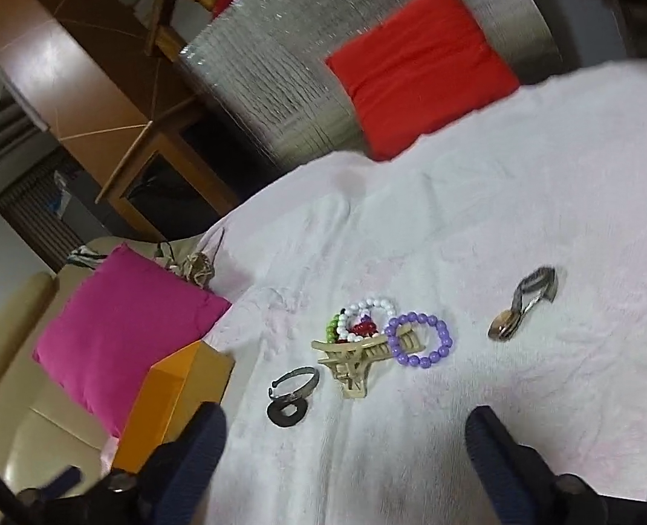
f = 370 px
> what's the gap in depth from pixel column 447, row 385 to pixel column 268, row 441
Report lengths in meters. Return JSON.
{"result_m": 0.091}
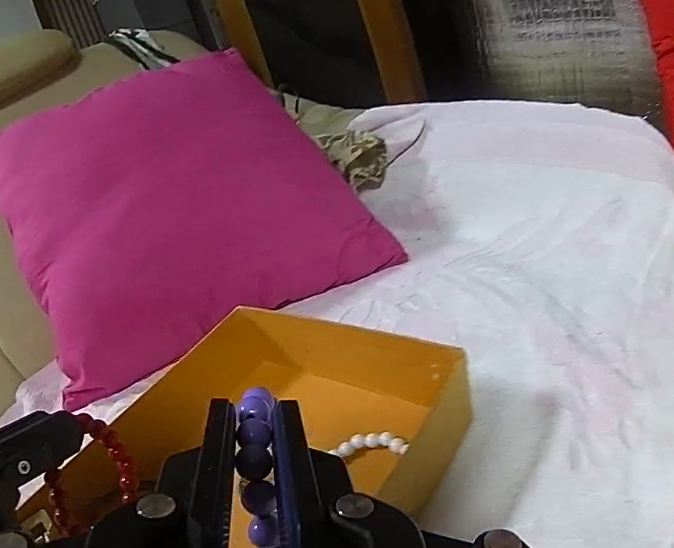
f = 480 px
> what's the gap in depth from pixel column 465, row 446 to pixel column 206, row 20
Report lengths in meters. Return JSON.
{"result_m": 3.902}
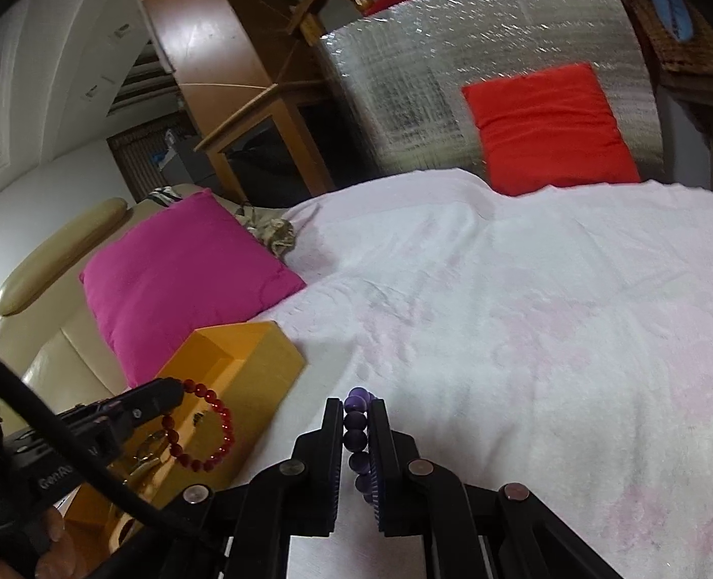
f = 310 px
> what's the gap in depth from pixel column 407, row 475 to pixel column 443, row 289
Report lengths in meters. Return JSON.
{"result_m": 0.283}
